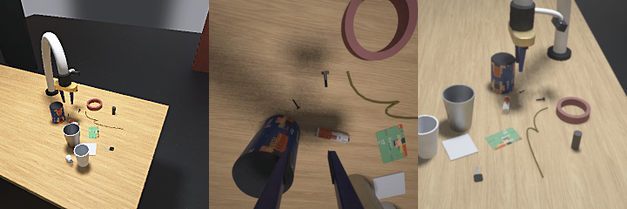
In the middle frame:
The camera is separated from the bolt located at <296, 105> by 0.236 meters.
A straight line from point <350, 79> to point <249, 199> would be 0.367 meters long.
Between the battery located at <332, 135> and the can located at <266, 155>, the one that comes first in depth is the can.
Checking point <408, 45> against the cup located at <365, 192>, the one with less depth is point <408, 45>.
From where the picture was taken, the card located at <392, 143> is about 0.273 meters away.
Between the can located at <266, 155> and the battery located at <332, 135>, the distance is 0.132 meters.
